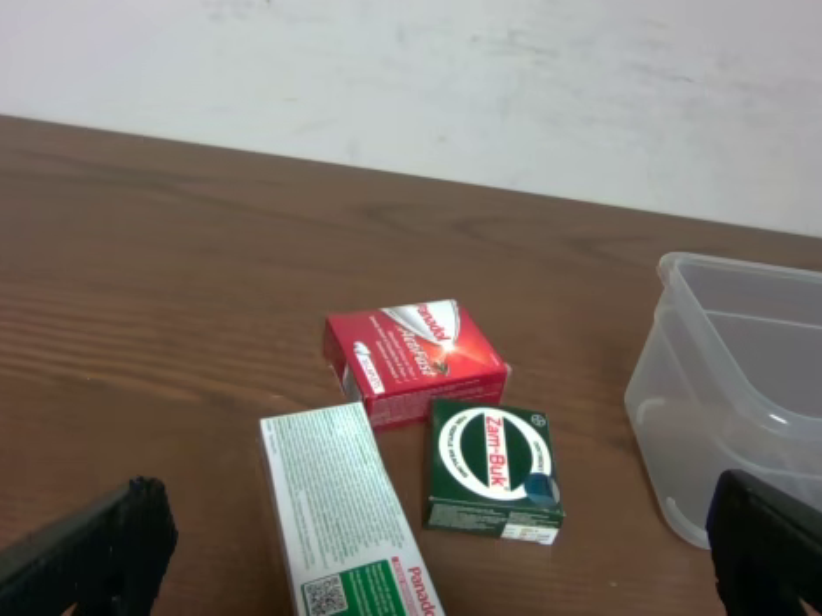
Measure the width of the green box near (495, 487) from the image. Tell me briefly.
The green box near (495, 487): about 6.0cm.
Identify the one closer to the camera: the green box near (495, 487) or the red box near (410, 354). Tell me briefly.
Looks like the green box.
